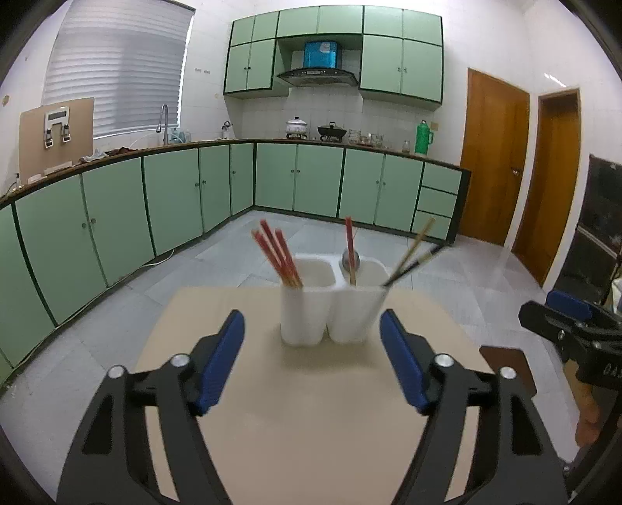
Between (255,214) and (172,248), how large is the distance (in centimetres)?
106.8

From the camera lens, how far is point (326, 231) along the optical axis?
213.6cm

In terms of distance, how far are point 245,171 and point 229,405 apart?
7.478 ft

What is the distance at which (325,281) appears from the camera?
328 mm

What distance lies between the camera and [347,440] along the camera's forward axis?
212mm

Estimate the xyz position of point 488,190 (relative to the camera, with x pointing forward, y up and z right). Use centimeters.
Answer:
(213.1, 74.6, 203.0)

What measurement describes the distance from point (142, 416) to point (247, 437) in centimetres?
21.1

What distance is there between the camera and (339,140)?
7.275 feet

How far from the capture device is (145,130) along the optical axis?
1.387 m

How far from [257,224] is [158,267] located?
3.363 feet

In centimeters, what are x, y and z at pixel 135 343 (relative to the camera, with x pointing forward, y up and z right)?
(80.2, -39.9, -79.7)

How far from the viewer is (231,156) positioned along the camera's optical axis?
190.5 centimetres

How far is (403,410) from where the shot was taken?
0.810 feet

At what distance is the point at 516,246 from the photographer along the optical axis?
210.8cm

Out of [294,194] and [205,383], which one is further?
[294,194]

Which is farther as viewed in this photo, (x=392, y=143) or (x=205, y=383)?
(x=392, y=143)

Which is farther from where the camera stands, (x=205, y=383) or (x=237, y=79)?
(x=237, y=79)

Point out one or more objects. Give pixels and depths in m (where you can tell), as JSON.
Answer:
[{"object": "white two-compartment utensil holder", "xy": [334, 311], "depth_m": 0.320}, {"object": "beige table", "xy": [311, 408], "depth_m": 0.252}, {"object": "metal spoon", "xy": [346, 262]}]
